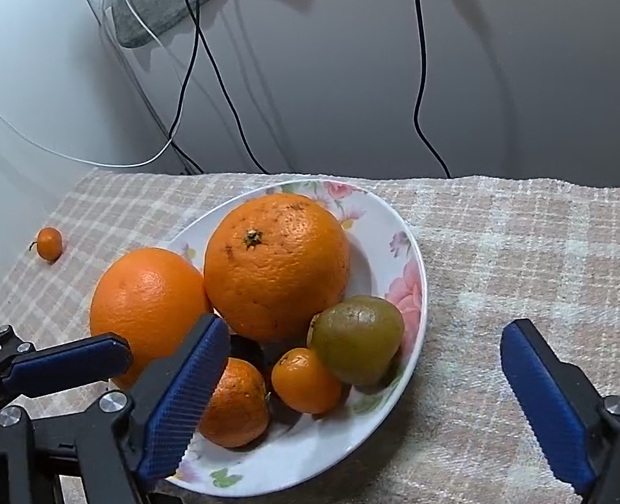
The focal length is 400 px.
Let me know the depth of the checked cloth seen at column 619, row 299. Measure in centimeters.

14.4 cm.

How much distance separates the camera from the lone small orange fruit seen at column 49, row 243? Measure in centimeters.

38.6 cm.

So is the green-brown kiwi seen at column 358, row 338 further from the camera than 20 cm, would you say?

No.

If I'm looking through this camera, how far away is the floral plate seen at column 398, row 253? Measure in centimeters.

17.9 cm.

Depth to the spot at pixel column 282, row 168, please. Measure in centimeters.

56.9 cm.

